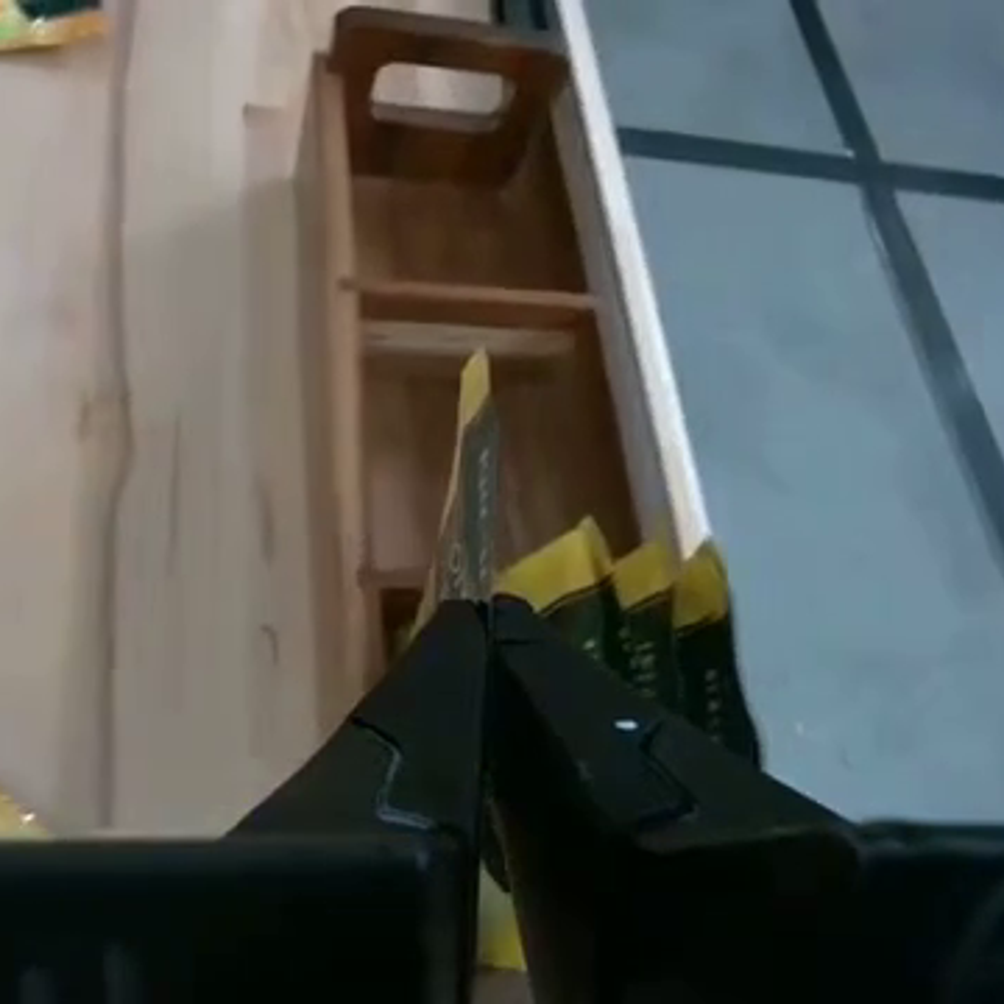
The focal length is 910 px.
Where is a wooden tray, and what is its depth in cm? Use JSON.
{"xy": [444, 246], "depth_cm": 29.0}
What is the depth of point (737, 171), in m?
1.643
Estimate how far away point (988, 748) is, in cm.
123.4
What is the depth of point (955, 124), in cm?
185.0
